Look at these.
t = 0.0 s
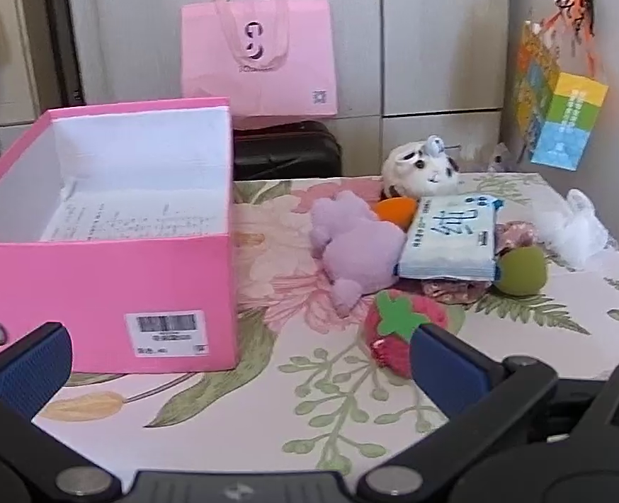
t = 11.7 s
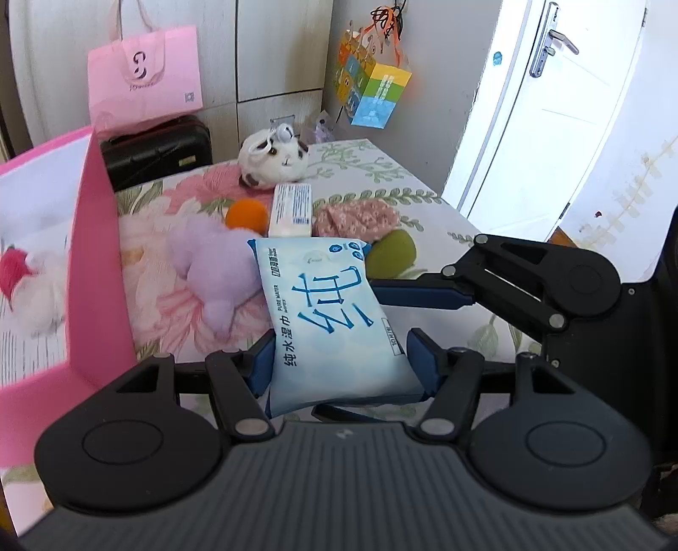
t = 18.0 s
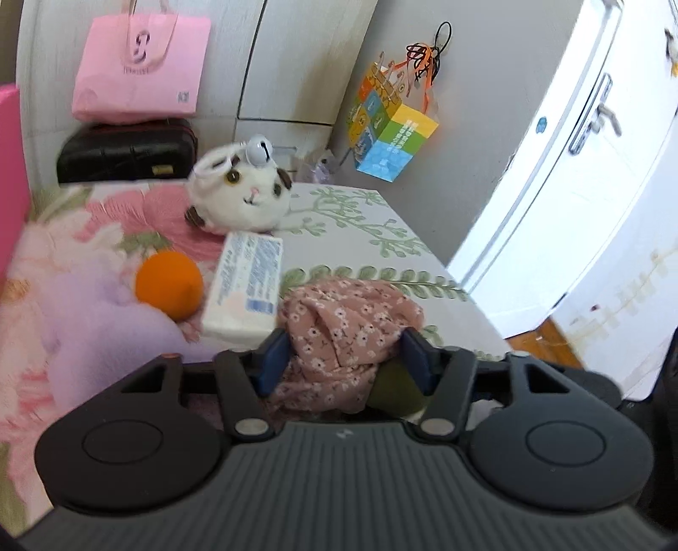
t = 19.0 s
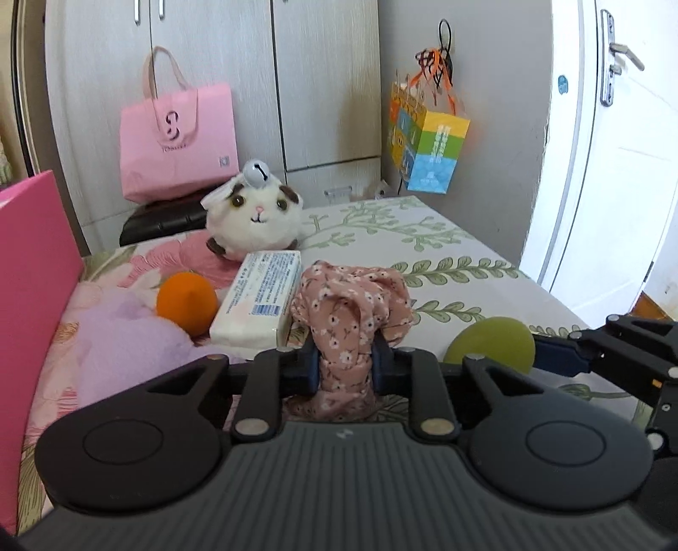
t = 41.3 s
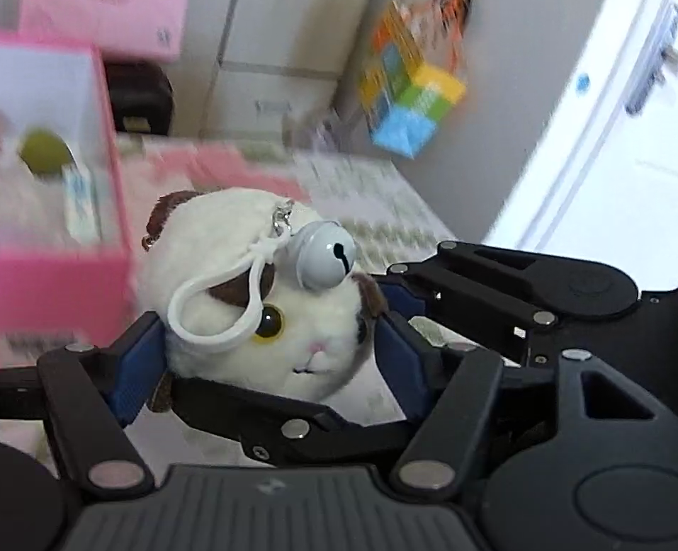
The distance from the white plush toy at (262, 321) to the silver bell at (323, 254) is 1.0 inches.
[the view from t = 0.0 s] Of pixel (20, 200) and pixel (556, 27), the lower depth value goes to pixel (20, 200).
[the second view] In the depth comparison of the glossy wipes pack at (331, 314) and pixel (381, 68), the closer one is the glossy wipes pack at (331, 314).
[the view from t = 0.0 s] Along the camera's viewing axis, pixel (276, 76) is 40.1 inches out.
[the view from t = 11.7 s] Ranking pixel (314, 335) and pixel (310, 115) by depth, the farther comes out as pixel (310, 115).
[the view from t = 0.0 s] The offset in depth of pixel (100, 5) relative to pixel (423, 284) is 22.4 inches.
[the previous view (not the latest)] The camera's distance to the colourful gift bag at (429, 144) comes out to 24.4 inches.
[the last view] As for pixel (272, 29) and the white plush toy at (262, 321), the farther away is pixel (272, 29).
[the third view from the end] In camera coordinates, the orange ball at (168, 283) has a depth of 5.7 inches.
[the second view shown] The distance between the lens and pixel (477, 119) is 24.5 inches.
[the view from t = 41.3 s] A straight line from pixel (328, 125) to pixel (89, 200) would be 41.5 inches long.
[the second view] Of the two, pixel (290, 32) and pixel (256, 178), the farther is pixel (290, 32).
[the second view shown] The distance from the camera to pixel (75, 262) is 5.0 inches.
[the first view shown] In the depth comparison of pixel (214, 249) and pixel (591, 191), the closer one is pixel (214, 249).
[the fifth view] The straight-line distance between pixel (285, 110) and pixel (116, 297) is 45.4 inches.
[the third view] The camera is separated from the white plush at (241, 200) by 7.6 inches.
